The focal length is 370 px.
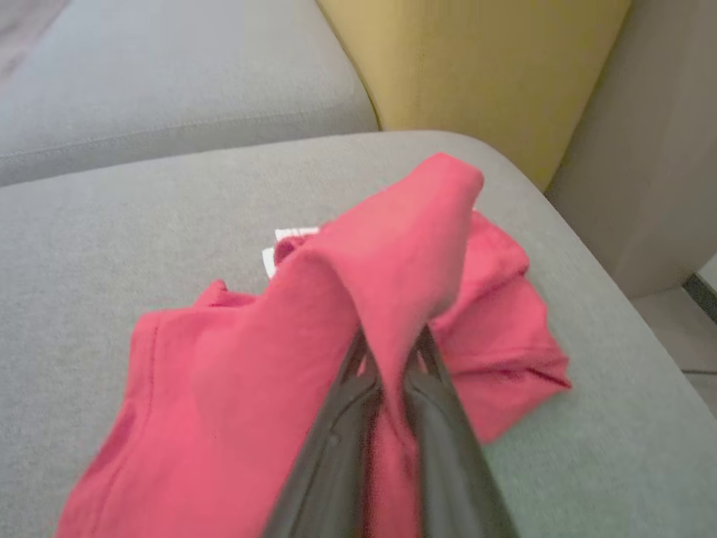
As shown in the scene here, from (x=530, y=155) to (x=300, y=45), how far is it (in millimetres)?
419

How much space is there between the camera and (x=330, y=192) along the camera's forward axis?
347mm

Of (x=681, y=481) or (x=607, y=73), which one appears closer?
(x=681, y=481)

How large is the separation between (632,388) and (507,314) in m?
0.099

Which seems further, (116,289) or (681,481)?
(116,289)

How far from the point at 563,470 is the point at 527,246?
183 mm

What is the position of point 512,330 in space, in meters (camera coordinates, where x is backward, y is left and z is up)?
(-0.221, -0.096, -0.038)

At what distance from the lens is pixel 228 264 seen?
0.917 ft

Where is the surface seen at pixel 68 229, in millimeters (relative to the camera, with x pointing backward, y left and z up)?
(-309, 232, 31)

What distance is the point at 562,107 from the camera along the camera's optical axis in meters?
0.531

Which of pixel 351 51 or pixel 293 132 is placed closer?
pixel 293 132

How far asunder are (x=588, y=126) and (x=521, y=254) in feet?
1.490

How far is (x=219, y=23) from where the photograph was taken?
672 mm

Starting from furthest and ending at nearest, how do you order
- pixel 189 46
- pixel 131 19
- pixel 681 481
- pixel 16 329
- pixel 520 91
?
pixel 131 19 → pixel 189 46 → pixel 520 91 → pixel 16 329 → pixel 681 481

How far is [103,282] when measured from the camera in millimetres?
268

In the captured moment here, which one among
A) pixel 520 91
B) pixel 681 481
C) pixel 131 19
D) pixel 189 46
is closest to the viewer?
pixel 681 481

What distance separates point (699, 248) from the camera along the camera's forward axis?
23.38 inches

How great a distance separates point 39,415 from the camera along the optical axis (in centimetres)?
20.6

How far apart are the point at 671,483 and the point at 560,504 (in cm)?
6.8

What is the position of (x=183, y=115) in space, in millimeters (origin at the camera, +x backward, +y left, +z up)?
(-510, 227, 199)

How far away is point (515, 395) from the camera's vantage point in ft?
0.655

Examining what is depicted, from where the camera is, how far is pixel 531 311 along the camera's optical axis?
0.229 metres

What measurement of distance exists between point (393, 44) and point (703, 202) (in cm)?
49.4
